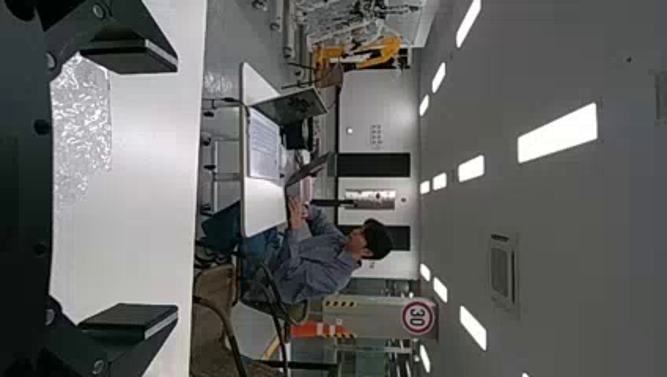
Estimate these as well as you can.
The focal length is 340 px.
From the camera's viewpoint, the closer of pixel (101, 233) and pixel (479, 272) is pixel (101, 233).
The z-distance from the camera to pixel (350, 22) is 475.9 centimeters.
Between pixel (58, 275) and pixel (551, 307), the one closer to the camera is pixel (58, 275).
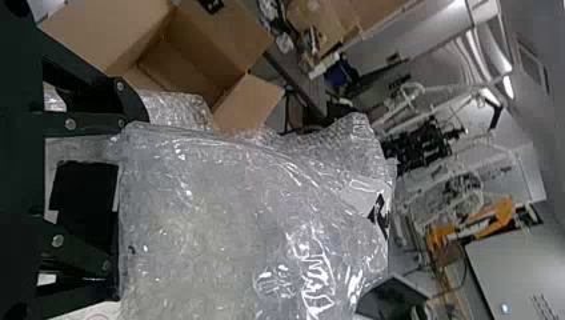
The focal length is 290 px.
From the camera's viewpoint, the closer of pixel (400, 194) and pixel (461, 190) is pixel (461, 190).
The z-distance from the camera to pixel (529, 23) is 369.8 centimeters.
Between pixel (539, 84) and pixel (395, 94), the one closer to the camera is pixel (395, 94).
